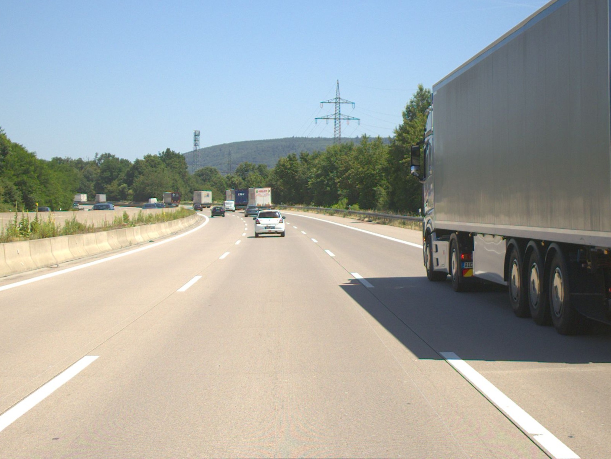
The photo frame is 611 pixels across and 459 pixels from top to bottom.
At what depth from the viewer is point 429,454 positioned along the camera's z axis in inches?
315

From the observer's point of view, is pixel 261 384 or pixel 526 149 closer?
pixel 261 384

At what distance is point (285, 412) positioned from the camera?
966 cm

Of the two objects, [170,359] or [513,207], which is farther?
[513,207]

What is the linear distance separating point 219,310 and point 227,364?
712 centimetres

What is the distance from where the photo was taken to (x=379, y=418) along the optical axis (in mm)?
9324

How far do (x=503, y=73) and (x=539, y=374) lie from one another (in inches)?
334

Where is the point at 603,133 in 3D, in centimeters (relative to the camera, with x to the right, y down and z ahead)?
(310, -99, 1362)

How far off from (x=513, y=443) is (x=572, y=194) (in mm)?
7164

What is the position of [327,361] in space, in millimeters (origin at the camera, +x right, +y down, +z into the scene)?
(218, 1281, 12779)

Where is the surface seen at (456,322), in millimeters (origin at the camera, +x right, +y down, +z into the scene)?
(1974, 1202, 17070)

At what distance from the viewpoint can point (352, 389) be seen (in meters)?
10.8

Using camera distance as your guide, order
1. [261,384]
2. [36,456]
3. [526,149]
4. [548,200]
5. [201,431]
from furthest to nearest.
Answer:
[526,149]
[548,200]
[261,384]
[201,431]
[36,456]

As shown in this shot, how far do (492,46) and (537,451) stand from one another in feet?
41.9

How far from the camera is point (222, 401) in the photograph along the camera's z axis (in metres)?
10.2

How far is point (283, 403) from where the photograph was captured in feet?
33.4

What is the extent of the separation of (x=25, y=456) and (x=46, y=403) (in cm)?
215

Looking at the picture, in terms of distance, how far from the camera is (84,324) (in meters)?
17.6

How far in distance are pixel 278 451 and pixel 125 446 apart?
101 cm

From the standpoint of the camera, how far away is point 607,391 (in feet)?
34.8

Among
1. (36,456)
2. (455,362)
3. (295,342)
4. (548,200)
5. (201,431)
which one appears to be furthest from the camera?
(548,200)

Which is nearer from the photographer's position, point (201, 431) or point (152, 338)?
point (201, 431)

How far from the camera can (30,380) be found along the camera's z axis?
11.7 m
